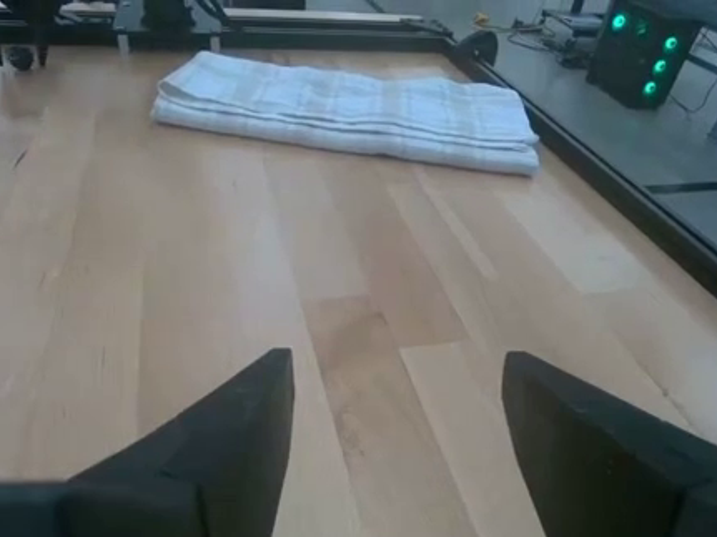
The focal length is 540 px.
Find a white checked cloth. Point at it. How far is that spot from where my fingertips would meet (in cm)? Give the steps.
Where the fingertips would meet: at (391, 387), depth ~ 10.9 cm
White checked cloth: at (436, 122), depth ~ 50.5 cm
Ahead = object depth - fingertip depth = 50.5 - 10.9 = 39.6 cm
Right of the fingertips ~ 8.1 cm
Down from the fingertips ~ -18.1 cm
Distance = sqrt(ahead**2 + right**2 + down**2) = sqrt(39.6**2 + 8.1**2 + (-18.1)**2) = 44.3 cm
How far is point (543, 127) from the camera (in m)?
0.541
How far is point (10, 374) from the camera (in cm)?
26.5
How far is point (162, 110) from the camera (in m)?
0.484
